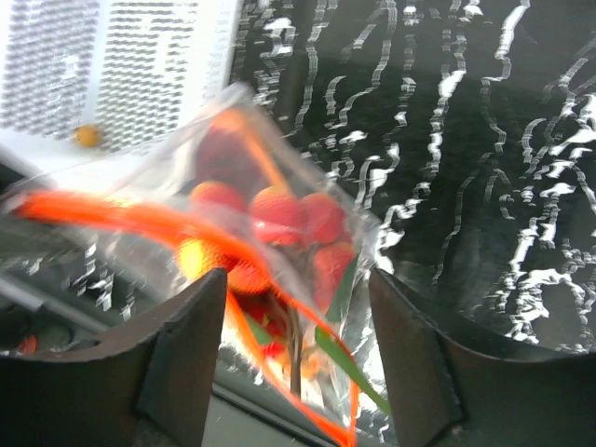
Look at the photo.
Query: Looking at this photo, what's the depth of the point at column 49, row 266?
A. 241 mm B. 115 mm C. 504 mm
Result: C
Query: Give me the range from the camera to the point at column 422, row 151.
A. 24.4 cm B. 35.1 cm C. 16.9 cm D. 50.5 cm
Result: B
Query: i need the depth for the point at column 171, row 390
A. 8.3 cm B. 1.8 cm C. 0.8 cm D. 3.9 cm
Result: A
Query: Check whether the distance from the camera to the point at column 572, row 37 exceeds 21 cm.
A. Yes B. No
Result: A
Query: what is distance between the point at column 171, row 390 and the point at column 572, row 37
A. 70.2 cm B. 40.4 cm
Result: B
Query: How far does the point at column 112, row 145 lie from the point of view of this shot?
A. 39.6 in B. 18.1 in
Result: B
